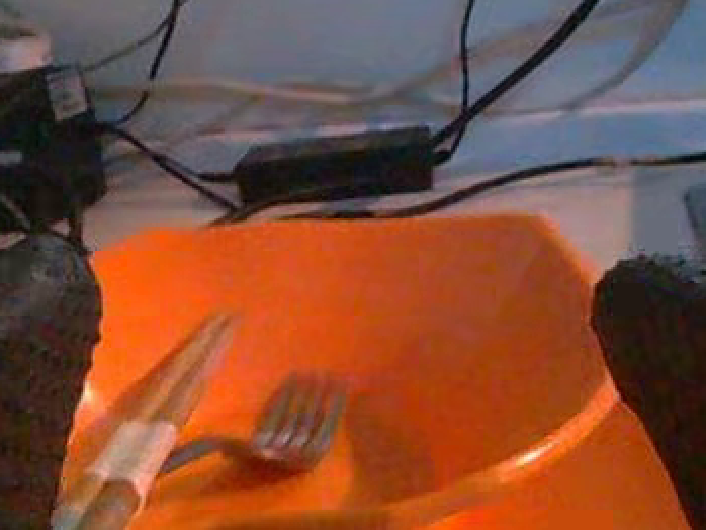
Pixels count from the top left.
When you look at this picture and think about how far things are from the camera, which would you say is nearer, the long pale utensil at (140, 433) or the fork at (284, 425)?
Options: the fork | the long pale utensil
the long pale utensil

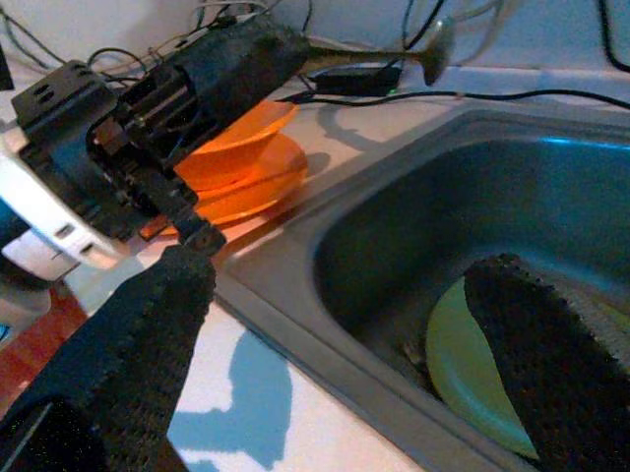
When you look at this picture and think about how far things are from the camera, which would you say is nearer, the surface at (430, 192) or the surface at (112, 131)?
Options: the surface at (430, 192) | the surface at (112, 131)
the surface at (112, 131)

